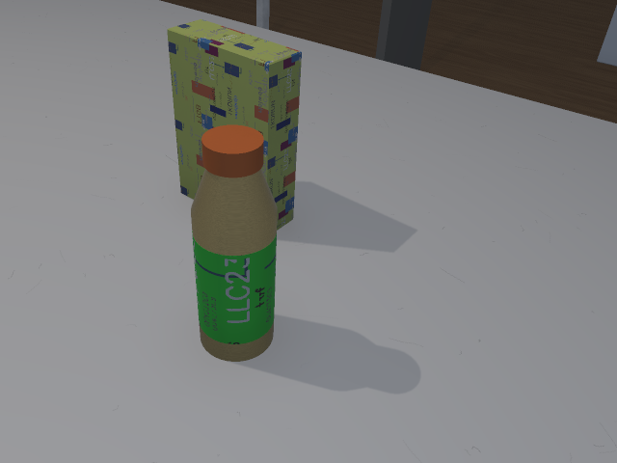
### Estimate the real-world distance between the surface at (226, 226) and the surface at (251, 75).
Roughly 13 cm.

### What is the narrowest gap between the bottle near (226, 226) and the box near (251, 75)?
Roughly 8 cm.

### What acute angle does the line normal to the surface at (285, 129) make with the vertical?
Roughly 90°.

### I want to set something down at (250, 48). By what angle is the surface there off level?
Roughly 0°.

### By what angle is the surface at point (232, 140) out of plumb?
Roughly 90°.

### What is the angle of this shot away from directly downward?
Roughly 54°.

